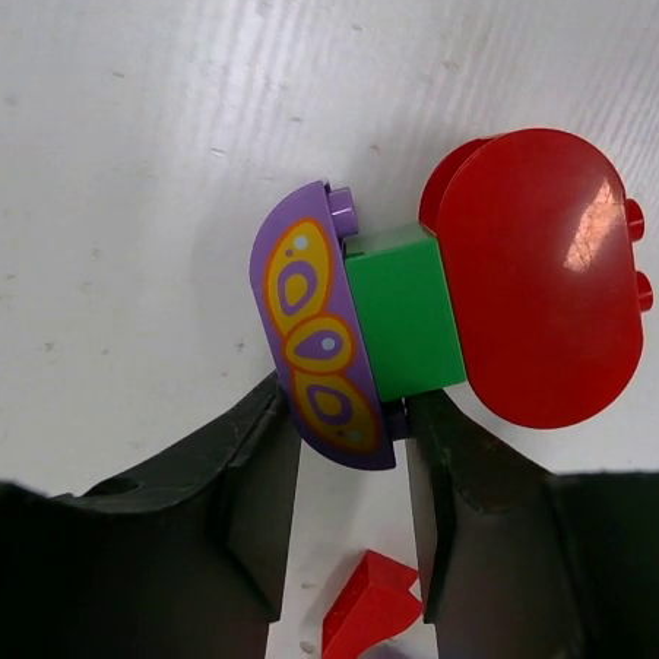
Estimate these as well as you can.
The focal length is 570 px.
Is the width of the red oval plate seen at (526, 209) smaller than 50 mm? Answer: yes
In terms of the image's left and right, which way does the red oval plate seen at (526, 209) go to reach the green brick seen at (393, 268)? Answer: left
